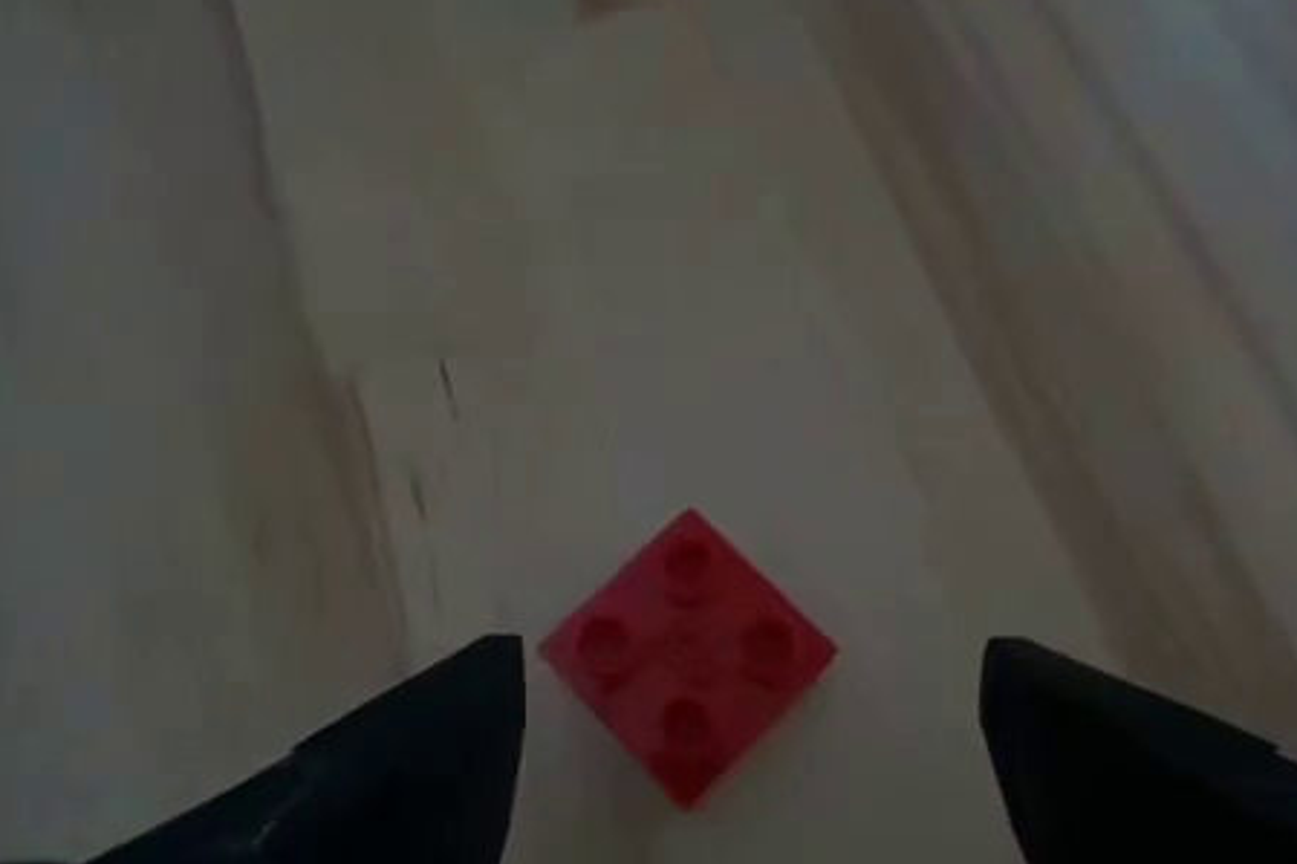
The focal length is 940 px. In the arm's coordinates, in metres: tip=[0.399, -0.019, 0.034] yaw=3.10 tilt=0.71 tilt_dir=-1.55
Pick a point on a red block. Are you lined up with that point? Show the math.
Red block: at (686, 651)
Where the gripper would land if lowered straight down: (759, 703)
Offset right in the image ≈ -0.010 m
Offset up in the image ≈ 0.008 m
Image right, in the arm's axes = (cos(yaw), sin(yaw)) = (cos(3.10), sin(3.10)) = (-0.999, 0.042)
Image up, in the arm's axes = (-sin(yaw), cos(yaw)) = (-0.042, -0.999)
Move = offset right × image right + offset up × image up = -0.010 × (-0.999, 0.042) + 0.008 × (-0.042, -0.999) = (0.010, -0.008) m
Goal = tip + move = (0.399, -0.019) + (0.010, -0.008) = (0.409, -0.027) m
Distance to move = √(0.010² + (-0.008)²) = 0.013 m
Lined up (within 0.02 m)? 0.013 < 0.02, so yes
